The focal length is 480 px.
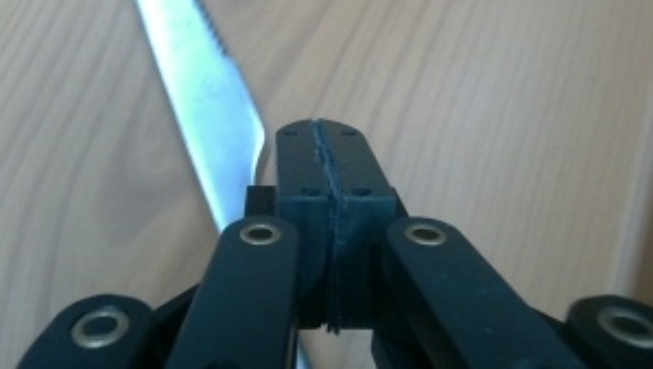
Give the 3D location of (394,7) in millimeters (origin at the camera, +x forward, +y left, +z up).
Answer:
(152, -21, 56)

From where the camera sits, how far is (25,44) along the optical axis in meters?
0.130

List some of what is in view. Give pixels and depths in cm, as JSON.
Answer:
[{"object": "blade", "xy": [191, 81], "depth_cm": 13.7}]

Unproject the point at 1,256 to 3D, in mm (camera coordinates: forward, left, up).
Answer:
(121, 88, -20)

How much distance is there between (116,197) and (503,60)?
12.5 centimetres

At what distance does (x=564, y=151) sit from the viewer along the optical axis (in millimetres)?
153

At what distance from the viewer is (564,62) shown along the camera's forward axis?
158 mm

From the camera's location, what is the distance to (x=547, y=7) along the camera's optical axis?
0.526 ft

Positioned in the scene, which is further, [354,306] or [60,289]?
[60,289]

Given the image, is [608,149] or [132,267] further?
[608,149]

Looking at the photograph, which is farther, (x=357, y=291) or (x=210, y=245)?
(x=210, y=245)

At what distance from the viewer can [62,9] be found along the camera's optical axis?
0.134m

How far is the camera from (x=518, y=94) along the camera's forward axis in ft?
0.505

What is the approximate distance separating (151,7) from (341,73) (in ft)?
0.200

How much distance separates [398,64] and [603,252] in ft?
0.274

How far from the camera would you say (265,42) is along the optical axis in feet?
0.469

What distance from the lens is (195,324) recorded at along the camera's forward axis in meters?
0.056
